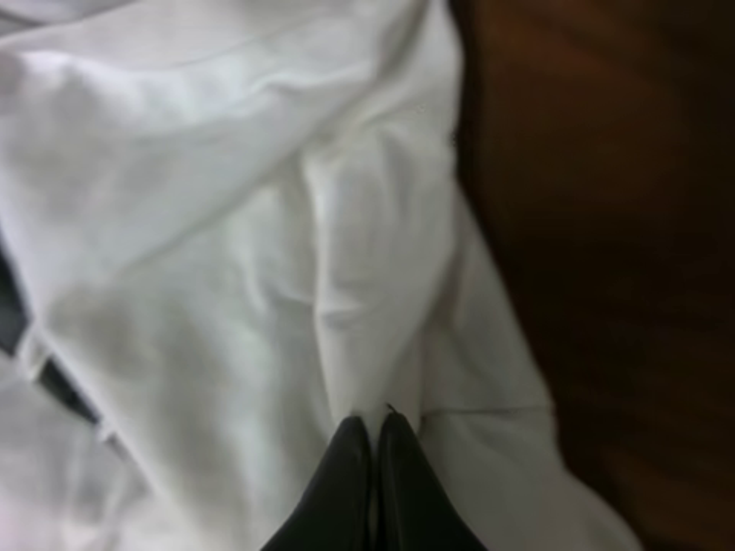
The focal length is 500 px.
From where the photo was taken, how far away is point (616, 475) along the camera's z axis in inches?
4.70

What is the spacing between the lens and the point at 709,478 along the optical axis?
0.386 ft

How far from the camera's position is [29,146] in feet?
0.377

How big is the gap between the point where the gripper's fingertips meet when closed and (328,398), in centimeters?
2.2

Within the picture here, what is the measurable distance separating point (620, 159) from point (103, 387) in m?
0.128

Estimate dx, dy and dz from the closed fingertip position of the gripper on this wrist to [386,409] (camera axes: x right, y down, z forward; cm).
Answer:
(0.4, -0.3, 2.1)

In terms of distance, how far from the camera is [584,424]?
0.119 m

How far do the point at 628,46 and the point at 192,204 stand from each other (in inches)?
4.24

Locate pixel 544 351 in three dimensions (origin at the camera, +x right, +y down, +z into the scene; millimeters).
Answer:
(42, 18, 119)

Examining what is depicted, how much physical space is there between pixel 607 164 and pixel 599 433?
65 millimetres

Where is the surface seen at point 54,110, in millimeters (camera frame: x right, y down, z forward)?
(-74, -39, 117)

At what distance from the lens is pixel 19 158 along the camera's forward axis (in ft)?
0.374

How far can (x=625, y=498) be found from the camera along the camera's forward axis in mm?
119

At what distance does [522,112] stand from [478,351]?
0.190 feet

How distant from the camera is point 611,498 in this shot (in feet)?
0.393

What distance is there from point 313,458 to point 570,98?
0.335ft

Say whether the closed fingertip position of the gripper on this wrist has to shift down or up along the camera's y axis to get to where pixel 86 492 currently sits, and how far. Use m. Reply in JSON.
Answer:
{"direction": "down", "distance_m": 0.020}

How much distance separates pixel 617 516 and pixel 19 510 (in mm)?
149

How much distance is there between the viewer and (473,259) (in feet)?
0.393

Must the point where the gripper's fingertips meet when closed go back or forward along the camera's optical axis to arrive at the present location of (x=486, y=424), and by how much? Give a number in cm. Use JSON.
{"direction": "forward", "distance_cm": 2.4}

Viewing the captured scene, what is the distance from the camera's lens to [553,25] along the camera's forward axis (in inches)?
4.54

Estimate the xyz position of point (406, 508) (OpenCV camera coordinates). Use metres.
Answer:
(0.005, 0.029, 0.061)
